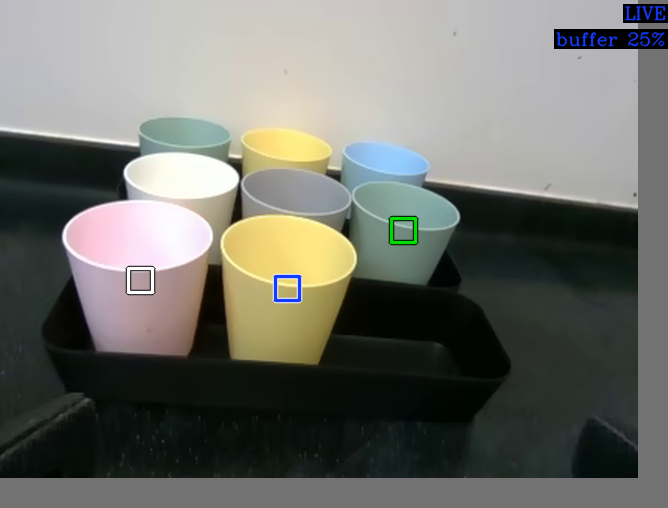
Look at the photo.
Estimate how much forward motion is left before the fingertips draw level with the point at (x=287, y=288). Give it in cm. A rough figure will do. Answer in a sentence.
That'd be 14 centimeters.
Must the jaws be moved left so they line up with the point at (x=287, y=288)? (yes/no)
Yes
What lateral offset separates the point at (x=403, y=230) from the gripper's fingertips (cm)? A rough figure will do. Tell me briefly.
4 centimeters right, more or less.
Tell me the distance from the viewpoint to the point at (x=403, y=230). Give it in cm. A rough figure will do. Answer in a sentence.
It's about 32 centimeters away.
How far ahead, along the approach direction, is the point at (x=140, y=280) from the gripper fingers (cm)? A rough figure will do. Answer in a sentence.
That'd be 14 centimeters.
